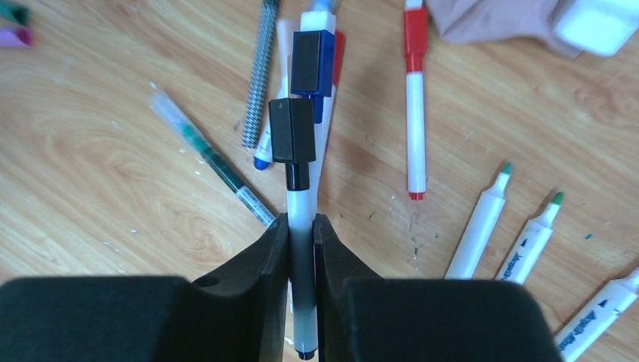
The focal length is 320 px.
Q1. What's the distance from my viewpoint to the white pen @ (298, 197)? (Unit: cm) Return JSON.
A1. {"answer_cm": 12.0}

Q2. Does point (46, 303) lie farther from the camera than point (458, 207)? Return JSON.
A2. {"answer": false}

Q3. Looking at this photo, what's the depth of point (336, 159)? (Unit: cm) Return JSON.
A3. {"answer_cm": 19.9}

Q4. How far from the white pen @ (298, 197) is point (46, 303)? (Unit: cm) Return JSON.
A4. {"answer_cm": 9.0}

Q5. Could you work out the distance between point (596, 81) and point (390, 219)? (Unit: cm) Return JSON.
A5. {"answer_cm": 13.3}

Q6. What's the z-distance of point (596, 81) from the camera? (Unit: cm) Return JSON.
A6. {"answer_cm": 17.2}

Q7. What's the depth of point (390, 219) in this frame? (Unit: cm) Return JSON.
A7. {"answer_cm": 19.8}

